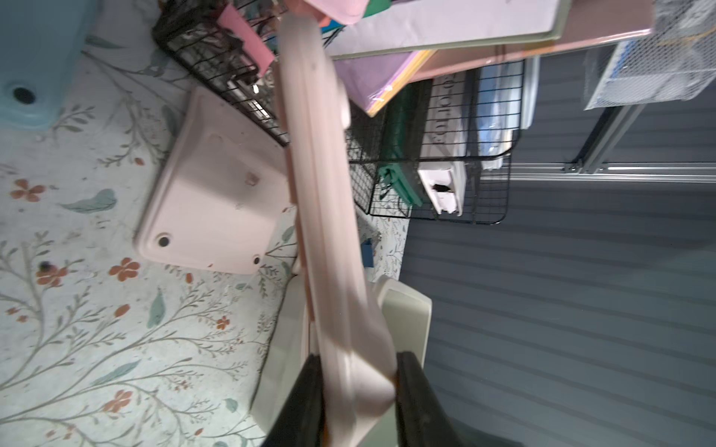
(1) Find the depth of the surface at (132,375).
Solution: Approx. 198 mm.
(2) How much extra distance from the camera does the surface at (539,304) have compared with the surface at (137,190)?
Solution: Approx. 463 mm.
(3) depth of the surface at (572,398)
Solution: Approx. 578 mm.
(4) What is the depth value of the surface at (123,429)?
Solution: Approx. 196 mm.
